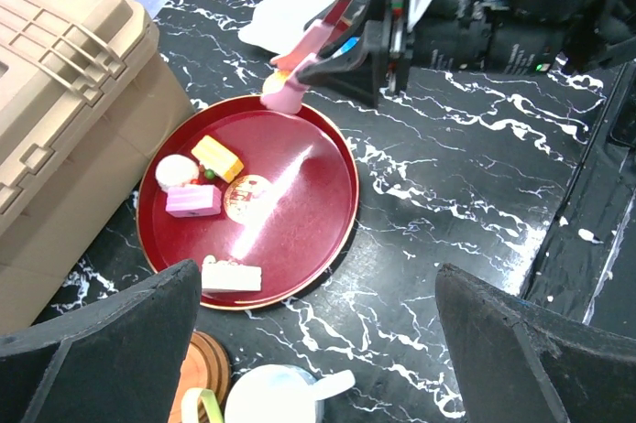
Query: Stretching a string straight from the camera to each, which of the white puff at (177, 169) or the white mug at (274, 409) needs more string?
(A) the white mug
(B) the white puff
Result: B
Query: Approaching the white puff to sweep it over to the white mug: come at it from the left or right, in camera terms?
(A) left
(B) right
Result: A
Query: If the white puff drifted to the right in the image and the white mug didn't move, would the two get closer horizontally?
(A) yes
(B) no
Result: A
